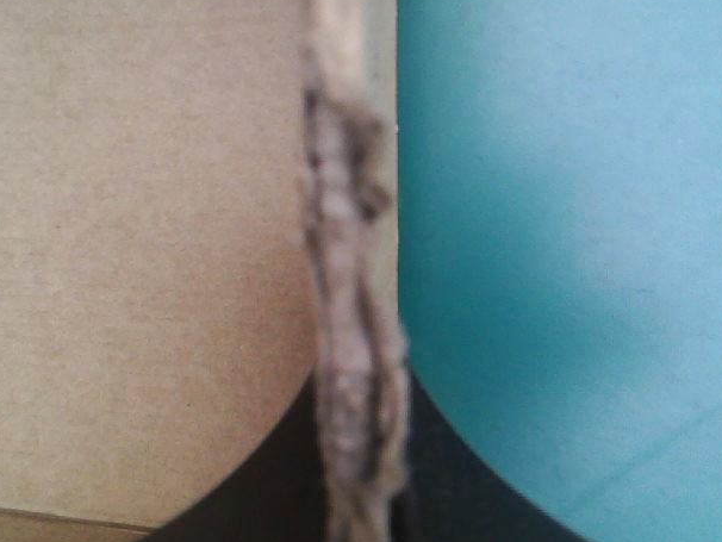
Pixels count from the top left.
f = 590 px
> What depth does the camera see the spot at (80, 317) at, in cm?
16.2 cm.
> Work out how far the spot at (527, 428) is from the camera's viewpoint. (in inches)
6.4 in.
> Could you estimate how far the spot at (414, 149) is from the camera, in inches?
6.1 in.
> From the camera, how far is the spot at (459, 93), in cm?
14.7 cm.
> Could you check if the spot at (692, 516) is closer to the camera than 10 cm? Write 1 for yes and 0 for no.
0
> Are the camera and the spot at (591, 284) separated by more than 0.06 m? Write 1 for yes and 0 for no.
1
